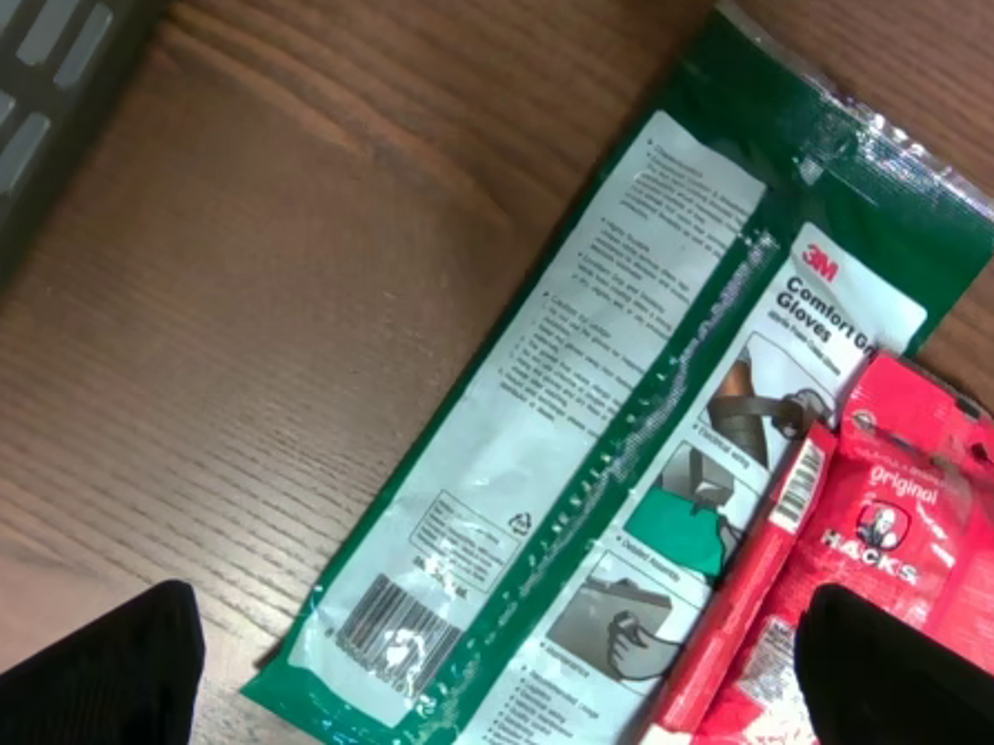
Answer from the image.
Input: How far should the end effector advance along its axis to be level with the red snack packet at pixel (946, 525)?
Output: ~12.8 cm
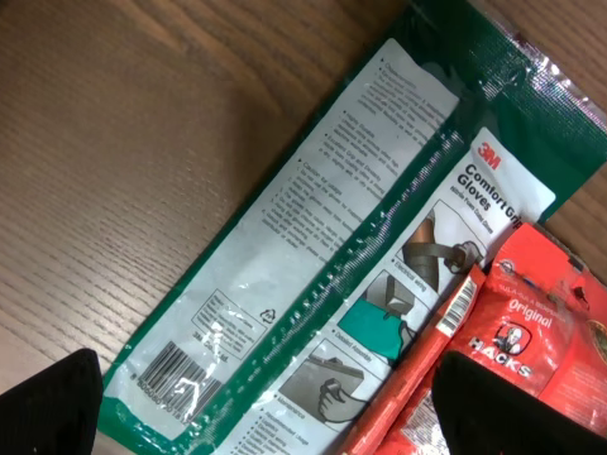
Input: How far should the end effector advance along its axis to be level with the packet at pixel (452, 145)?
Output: ~14.2 cm
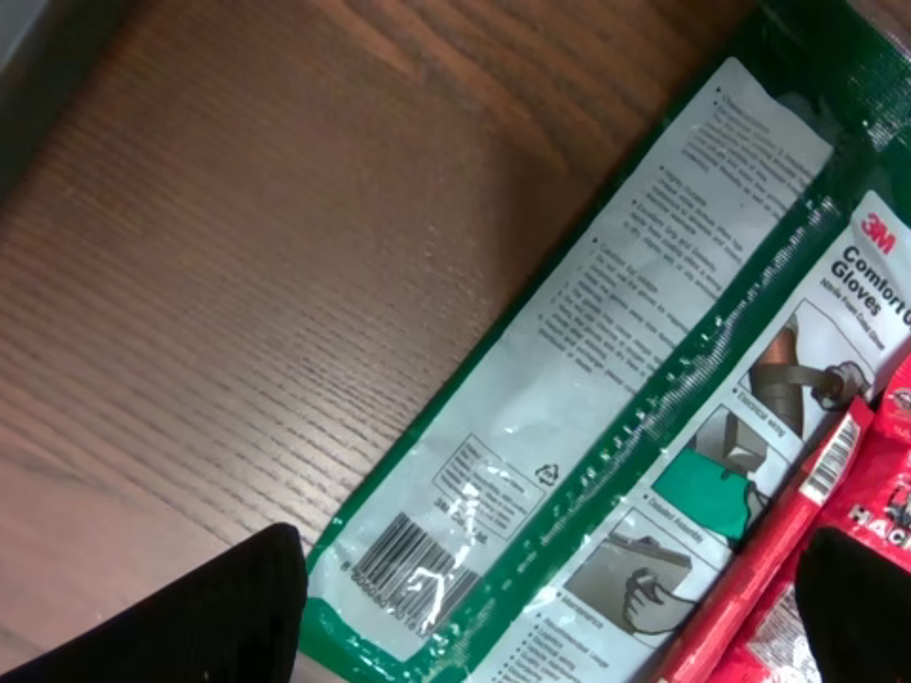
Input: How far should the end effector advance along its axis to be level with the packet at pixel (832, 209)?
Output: ~14.4 cm
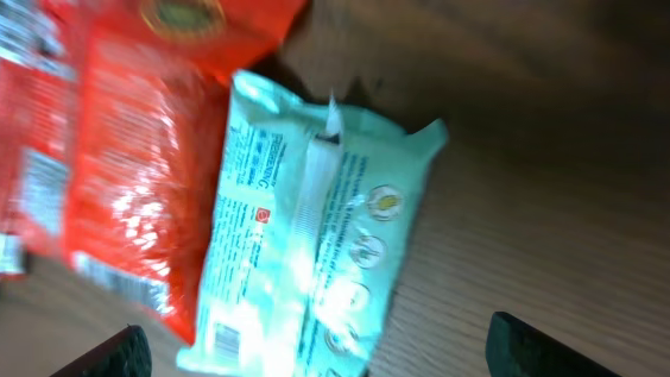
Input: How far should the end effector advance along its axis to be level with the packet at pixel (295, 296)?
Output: ~4.6 cm
